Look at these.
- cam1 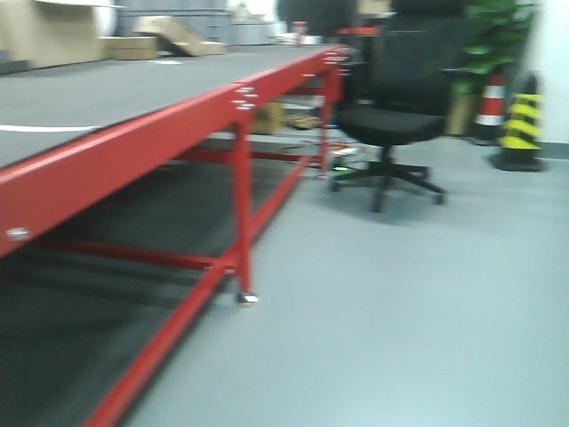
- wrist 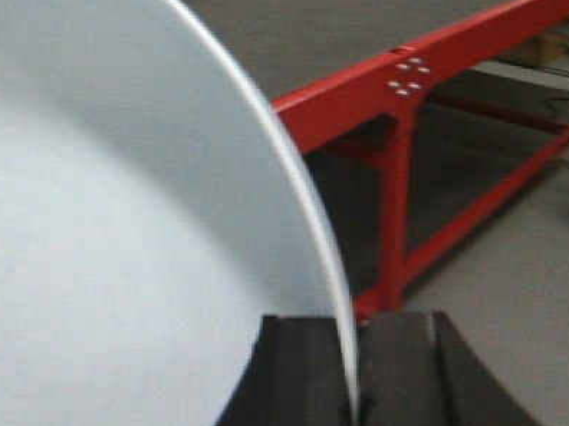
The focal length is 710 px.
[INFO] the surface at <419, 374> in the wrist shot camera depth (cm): 10.1
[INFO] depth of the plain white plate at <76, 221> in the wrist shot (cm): 16.7
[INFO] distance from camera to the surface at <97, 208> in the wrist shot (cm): 16.5
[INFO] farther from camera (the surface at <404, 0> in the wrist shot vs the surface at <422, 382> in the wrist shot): surface at <404, 0> in the wrist shot
